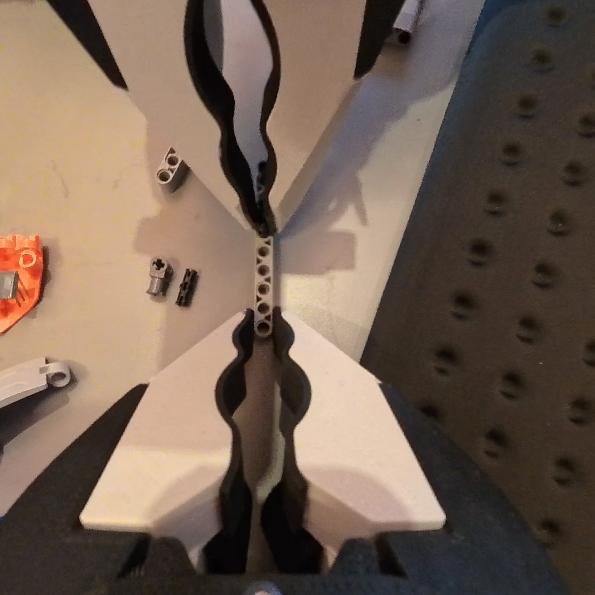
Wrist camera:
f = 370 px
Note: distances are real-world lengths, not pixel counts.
Question: Measure the spot at (493,55) to the spot at (153,182), straight line.
Answer: 151 mm

Question: Quick one: how much further out is the spot at (493,55) than the spot at (308,111)?
Answer: 69 mm

Question: What's farther from the viewpoint: the spot at (473,41) or the spot at (470,311)?
Answer: the spot at (473,41)

Question: Tell me the distance between the camera and the spot at (153,182).
Answer: 168 mm

Question: Going by depth from the camera, is the spot at (268,190) the nearer one relative to the spot at (84,70)? Yes or no?
Answer: yes

